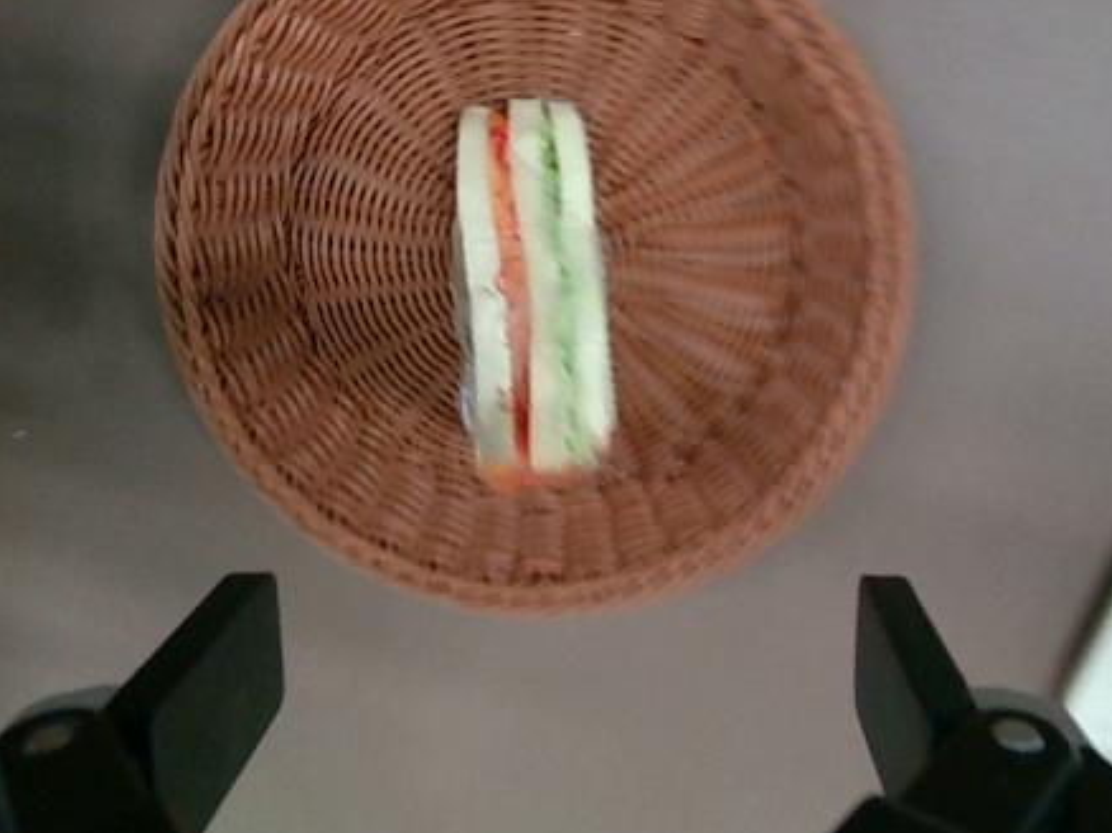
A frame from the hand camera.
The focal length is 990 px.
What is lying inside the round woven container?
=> A sandwich
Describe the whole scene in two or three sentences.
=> A round brown wicker basket sits on a plain grey surface, seen from above, with a layered sandwich of pale bread and red and green fillings inside it. Two black gripper fingers reach in from the bottom corners, open and not holding anything.
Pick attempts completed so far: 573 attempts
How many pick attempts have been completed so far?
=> 573 attempts
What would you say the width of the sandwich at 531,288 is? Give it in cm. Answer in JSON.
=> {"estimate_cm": 5.4}
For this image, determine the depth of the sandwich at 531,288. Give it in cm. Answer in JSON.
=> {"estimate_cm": 34.7}
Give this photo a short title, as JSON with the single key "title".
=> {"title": "Sandwich in a Round Wicker Basket"}
